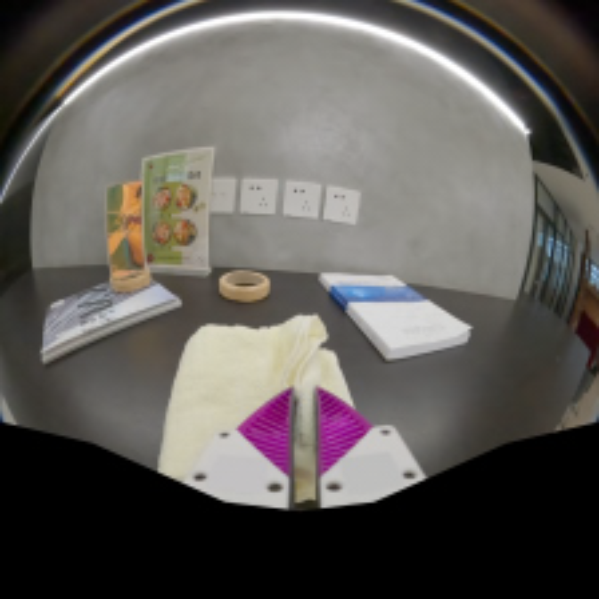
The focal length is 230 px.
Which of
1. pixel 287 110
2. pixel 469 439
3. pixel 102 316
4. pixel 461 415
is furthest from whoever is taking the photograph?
pixel 287 110

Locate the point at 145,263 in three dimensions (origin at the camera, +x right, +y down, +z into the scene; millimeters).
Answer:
(-326, -75, 413)

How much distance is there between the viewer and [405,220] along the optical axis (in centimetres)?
56.8

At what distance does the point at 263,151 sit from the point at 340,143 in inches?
7.57

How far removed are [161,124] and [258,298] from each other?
55.9cm

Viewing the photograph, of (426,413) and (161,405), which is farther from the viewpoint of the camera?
(426,413)

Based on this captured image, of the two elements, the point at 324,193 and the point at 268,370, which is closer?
the point at 268,370

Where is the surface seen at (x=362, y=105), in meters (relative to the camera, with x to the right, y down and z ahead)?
(0.164, -0.507, 0.434)

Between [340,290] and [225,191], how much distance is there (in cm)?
36.0

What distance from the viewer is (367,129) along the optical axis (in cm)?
46.6

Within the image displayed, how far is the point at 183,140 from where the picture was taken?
17.26 inches

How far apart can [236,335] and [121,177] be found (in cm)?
62.8

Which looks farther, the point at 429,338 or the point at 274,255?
the point at 274,255

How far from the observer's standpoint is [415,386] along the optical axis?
10.11 inches

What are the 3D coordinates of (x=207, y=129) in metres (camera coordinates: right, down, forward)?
(-0.233, -0.426, 0.436)

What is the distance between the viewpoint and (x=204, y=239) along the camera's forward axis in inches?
19.61

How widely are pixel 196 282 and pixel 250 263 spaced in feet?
0.498

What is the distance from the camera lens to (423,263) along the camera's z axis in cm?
62.0

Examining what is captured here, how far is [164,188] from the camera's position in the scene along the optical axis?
0.444 metres

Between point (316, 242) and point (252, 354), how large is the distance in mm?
419

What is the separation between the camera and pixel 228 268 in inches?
22.86

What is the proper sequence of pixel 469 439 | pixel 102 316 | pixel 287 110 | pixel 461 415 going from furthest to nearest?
pixel 287 110, pixel 102 316, pixel 461 415, pixel 469 439

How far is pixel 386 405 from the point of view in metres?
0.228
